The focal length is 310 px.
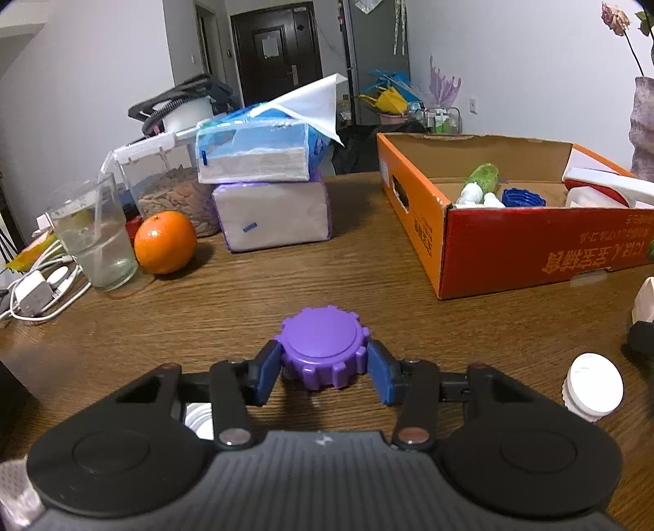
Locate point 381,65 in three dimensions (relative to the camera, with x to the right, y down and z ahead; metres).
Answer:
(0.502, -1.870, 2.265)

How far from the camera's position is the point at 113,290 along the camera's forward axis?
26.2 centimetres

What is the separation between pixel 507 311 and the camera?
0.604 feet

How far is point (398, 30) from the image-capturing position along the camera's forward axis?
2.044 metres

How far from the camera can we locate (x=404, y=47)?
2.144 metres

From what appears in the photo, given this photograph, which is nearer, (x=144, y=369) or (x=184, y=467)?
(x=184, y=467)

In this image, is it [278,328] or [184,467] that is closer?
[184,467]

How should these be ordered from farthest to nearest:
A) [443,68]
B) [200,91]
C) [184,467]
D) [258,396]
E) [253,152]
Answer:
1. [443,68]
2. [200,91]
3. [253,152]
4. [258,396]
5. [184,467]

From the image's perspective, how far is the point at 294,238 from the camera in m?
0.278

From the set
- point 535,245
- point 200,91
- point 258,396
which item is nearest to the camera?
point 258,396

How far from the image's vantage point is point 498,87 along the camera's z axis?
3.704ft

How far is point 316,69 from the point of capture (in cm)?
362.5

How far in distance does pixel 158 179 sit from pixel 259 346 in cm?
21.6

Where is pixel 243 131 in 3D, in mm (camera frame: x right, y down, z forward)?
(-66, -114, 223)

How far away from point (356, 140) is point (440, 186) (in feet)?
3.455

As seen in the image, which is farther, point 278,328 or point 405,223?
point 405,223

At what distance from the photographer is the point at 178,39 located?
71.39 inches

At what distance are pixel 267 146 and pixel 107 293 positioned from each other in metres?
0.221

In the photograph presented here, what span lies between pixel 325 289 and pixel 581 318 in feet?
0.654

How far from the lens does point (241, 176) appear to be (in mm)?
244

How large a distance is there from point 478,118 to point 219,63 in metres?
3.165

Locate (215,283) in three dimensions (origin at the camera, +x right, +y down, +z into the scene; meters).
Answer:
(-0.094, 0.009, 0.251)

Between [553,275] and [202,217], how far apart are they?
13.23 inches
